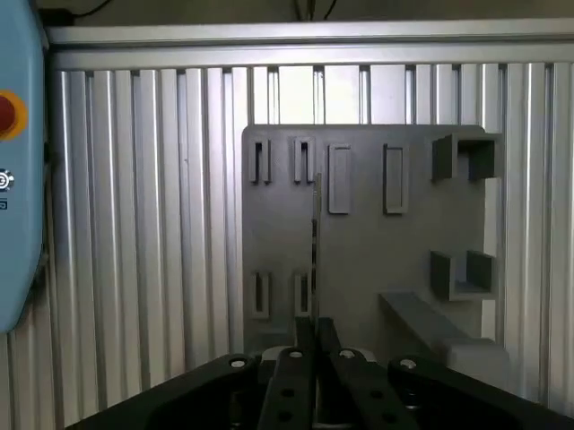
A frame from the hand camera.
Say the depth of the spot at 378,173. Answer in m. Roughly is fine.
0.30 meters
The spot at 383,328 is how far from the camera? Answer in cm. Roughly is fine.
31 centimeters
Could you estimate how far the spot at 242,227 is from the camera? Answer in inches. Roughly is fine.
12 inches
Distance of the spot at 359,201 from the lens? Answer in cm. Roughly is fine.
30 centimeters
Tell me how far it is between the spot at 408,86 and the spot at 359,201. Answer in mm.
111 millimeters
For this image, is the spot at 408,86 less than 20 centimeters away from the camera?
no
